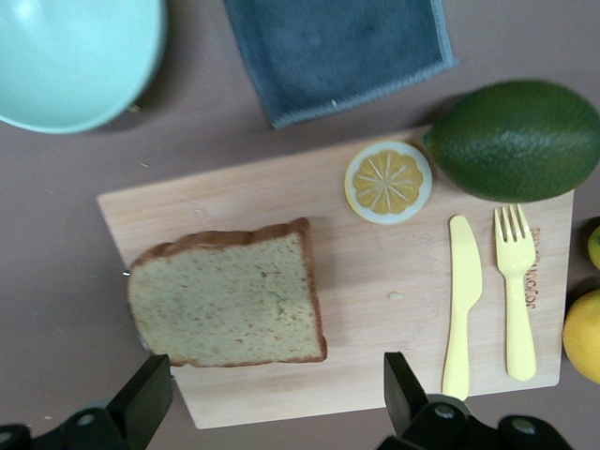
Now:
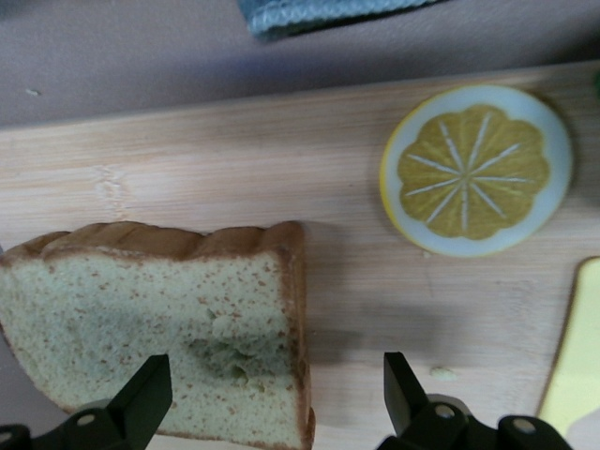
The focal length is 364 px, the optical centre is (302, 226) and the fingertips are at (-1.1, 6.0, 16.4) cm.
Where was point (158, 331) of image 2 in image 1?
[232, 291]
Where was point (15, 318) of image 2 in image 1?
[141, 299]
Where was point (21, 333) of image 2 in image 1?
[142, 309]
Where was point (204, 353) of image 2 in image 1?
[260, 301]
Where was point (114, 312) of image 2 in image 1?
[206, 283]
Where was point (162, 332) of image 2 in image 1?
[235, 291]
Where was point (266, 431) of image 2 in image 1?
[299, 348]
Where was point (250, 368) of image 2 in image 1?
[287, 305]
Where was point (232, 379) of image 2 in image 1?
[277, 315]
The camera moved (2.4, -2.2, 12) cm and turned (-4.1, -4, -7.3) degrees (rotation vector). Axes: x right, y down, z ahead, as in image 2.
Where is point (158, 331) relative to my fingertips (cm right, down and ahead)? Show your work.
In image 1: (232, 291)
Lens distortion: small
With the camera's turn undone = (232, 291) rotated by (4.1, 4, 7.3) degrees = (253, 256)
Parallax in x = 253 - 158 = 95 px
Pixels from centre = 253 - 302 = -49 px
Depth = (focal length * move right - pixels from centre * move ahead) / parallax = (364 * 2.4 - (-49) * 12) / 95 = (873.6 - (-588)) / 95 = 1461.6 / 95 = 15.4 cm
Right of the camera = (x - centre x) * depth / focal length = (158 - 302) * 15.4 / 364 = -6.1 cm
Down from the camera = (y - centre y) * depth / focal length = (331 - 226) * 15.4 / 364 = 4.4 cm
From the fingertips = (right, down, depth) - fingertips = (-6.1, 4.4, 15.4) - (-1.1, 6.0, 16.4) = (-5.0, -1.6, -1.0) cm
Between the fingers? no
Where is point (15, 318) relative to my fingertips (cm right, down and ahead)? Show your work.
In image 1: (141, 299)
Lens distortion: small
With the camera's turn undone = (141, 299) rotated by (4.1, 4, 7.3) degrees = (166, 252)
Parallax in x = 166 - 15 = 151 px
Pixels from centre = 166 - 302 = -136 px
Depth = (focal length * move right - pixels from centre * move ahead) / parallax = (364 * 2.4 - (-136) * 12) / 151 = (873.6 - (-1632)) / 151 = 2505.6 / 151 = 16.6 cm
Right of the camera ≈ -13.3 cm
Down from the camera ≈ 4.2 cm
From the fingertips = (right, down, depth) - fingertips = (-13.3, 4.2, 16.6) - (-1.1, 6.0, 16.4) = (-12.2, -1.8, 0.2) cm
Between the fingers? no
